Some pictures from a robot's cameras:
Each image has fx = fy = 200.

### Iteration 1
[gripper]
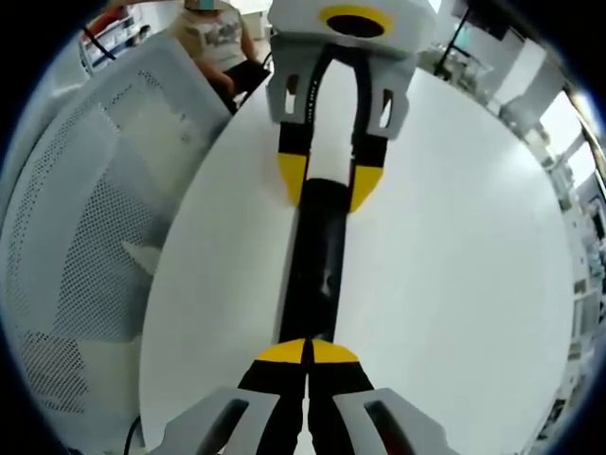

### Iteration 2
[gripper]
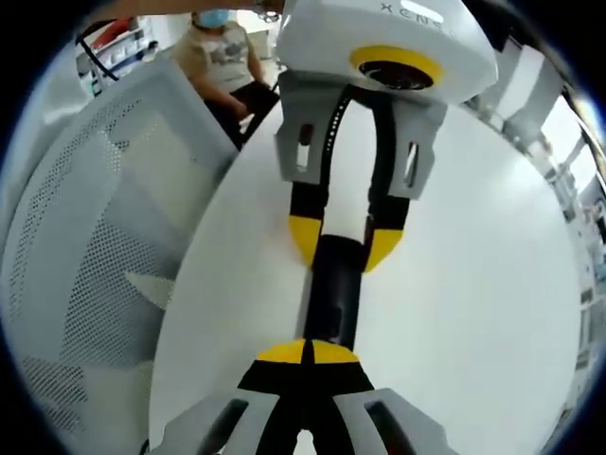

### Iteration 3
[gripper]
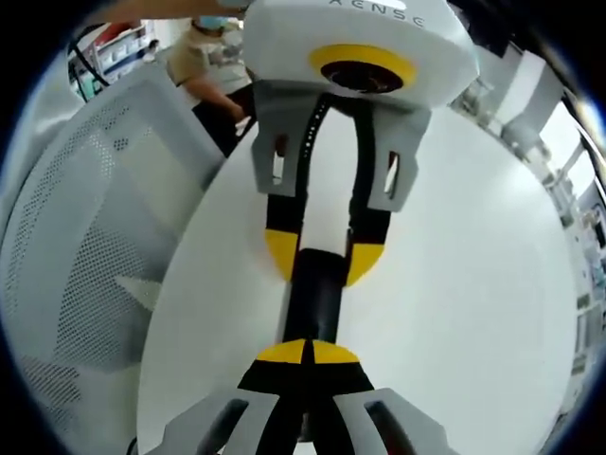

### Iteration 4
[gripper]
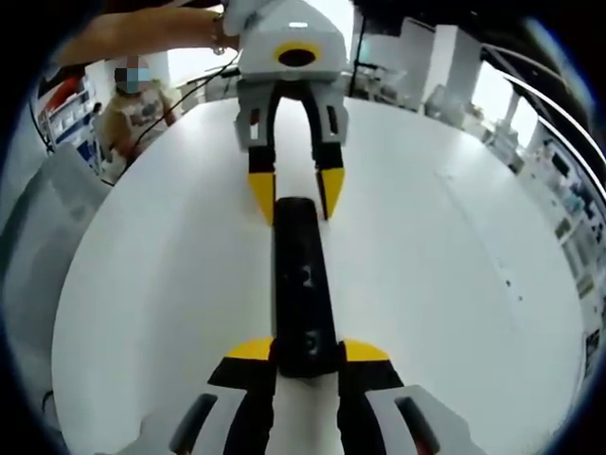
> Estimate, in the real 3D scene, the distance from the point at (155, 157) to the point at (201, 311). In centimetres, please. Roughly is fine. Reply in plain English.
It comes to 33 centimetres.
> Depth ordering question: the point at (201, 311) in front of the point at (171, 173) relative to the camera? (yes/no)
Yes.
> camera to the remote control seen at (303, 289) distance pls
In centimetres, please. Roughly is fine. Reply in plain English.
It's roughly 13 centimetres from the lens.
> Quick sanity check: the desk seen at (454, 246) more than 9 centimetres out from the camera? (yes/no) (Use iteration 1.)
Yes.
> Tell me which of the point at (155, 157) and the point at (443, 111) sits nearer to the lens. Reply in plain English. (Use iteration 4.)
Pretty sure it's the point at (155, 157).
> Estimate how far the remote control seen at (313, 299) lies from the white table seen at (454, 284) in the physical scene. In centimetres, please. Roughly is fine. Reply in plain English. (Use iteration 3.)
Best guess: 15 centimetres.
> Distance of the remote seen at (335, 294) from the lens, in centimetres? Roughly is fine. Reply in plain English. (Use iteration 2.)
The camera is 14 centimetres from the remote seen at (335, 294).
